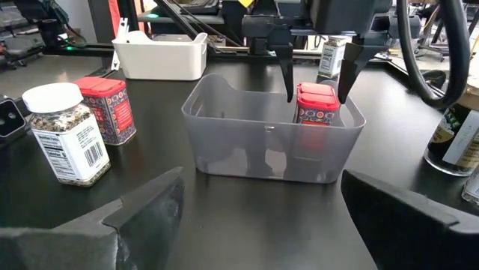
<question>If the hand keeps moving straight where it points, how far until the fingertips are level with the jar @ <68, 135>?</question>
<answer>5.5in.</answer>
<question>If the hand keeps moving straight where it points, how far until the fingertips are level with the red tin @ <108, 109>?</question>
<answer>8.6in.</answer>
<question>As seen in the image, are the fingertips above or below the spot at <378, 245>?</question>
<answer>Above.</answer>
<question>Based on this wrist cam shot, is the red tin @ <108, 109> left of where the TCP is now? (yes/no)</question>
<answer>Yes.</answer>
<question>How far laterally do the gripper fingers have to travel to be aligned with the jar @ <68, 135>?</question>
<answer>Left by 7.6in.</answer>
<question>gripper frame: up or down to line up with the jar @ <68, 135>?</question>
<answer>Down.</answer>
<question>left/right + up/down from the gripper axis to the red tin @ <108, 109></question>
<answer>Left by 7.5in / down by 0.9in.</answer>
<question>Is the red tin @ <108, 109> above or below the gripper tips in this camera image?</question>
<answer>Above.</answer>
